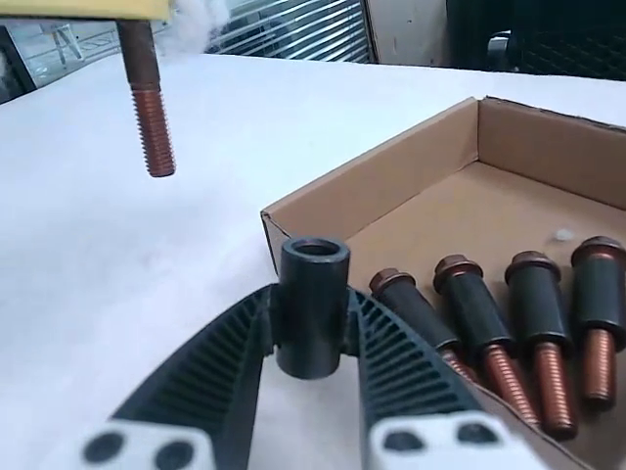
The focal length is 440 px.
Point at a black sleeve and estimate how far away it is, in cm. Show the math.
Location: (313, 305)
Endpoints: (311, 379), (314, 238)
Apparent size = √((314 − 311)² + (379 − 238)²) = 141 px
True size ≈ 4.0 cm
Distance = focal length × true size ÷ apparent size = 440 × 4.0 ÷ 141 = 12.5 cm
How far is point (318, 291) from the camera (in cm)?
11.6
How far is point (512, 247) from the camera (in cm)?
22.4
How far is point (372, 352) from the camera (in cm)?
10.1
